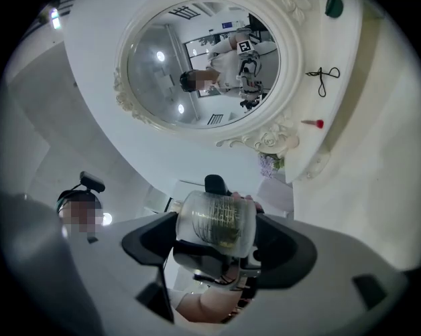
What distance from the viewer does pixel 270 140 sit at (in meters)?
0.341

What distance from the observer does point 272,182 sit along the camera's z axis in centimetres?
64.9

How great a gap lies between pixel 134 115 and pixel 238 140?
0.532 metres

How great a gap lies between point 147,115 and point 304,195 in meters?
0.815

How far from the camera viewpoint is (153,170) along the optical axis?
132.9 centimetres

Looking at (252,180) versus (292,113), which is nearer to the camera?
(292,113)

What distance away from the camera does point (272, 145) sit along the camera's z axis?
0.356 m

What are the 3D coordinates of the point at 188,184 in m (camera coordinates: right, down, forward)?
(-0.294, 0.231, 1.338)

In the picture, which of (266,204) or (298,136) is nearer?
(298,136)

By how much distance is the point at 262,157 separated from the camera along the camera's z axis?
445 mm

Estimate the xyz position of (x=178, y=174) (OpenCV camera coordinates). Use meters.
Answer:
(-0.373, 0.075, 1.155)

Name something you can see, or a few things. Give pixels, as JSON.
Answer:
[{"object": "ornate mirror", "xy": [198, 63]}]

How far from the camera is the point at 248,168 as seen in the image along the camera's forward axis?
65.0 centimetres

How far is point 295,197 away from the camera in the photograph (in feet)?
1.313

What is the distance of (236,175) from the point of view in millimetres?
773

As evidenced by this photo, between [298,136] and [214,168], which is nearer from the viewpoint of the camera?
[298,136]

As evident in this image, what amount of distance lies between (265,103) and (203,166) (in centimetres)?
63.3

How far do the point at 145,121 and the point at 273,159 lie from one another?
2.167ft
